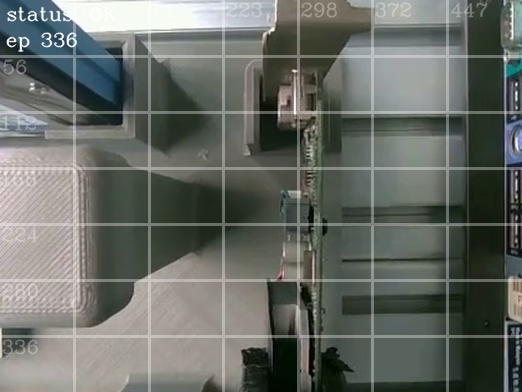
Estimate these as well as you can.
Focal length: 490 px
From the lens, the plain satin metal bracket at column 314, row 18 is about 98 mm away.
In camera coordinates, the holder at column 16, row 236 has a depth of 75 mm.
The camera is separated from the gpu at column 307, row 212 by 143 mm.
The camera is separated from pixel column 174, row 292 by 216 mm.
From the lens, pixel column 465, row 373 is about 205 mm away.
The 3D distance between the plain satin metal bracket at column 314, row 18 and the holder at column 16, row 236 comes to 68 mm.
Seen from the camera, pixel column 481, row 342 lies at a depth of 201 mm.
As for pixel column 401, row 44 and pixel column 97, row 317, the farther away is pixel column 401, row 44.
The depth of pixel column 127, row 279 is 85 mm.
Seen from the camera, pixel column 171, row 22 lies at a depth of 223 mm.
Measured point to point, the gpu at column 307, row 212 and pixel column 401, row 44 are 116 mm apart.
